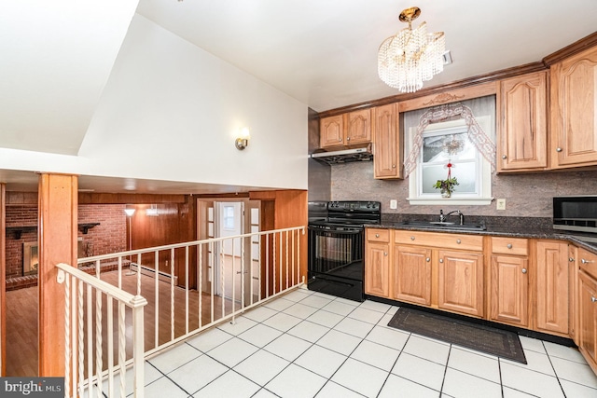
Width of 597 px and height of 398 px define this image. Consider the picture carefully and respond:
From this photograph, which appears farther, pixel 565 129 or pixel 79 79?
pixel 565 129

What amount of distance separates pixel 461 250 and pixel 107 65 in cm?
299

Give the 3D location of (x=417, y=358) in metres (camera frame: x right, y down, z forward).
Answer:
(0.89, 1.20, 2.00)

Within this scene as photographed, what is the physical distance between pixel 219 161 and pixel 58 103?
1.18 meters

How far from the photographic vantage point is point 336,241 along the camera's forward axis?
3.29 meters

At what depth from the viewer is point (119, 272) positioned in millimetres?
1824

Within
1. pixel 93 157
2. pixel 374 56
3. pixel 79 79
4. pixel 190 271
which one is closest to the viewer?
pixel 79 79

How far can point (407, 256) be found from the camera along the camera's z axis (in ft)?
9.38

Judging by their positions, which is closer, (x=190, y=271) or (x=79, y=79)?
(x=79, y=79)

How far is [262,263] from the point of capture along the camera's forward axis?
4.33 metres

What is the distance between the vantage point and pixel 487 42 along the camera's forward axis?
2131mm

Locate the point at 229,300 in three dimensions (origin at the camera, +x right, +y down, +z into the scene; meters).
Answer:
(-1.25, 1.85, 4.84)

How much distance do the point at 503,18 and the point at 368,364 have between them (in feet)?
8.60

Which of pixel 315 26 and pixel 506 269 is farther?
pixel 506 269

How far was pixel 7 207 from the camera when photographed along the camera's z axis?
4984mm

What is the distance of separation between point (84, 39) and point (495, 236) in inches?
123

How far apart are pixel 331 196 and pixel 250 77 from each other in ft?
6.76

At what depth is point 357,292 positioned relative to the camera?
3.13 metres

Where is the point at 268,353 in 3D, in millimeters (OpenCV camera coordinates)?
(-234, 1194, 2053)

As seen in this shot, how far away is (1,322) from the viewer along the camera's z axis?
1.92 m

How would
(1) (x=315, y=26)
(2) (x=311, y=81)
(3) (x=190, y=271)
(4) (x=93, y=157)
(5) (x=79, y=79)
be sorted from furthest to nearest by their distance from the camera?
(3) (x=190, y=271) → (2) (x=311, y=81) → (1) (x=315, y=26) → (4) (x=93, y=157) → (5) (x=79, y=79)

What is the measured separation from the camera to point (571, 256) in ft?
6.82

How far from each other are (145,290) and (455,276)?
534cm
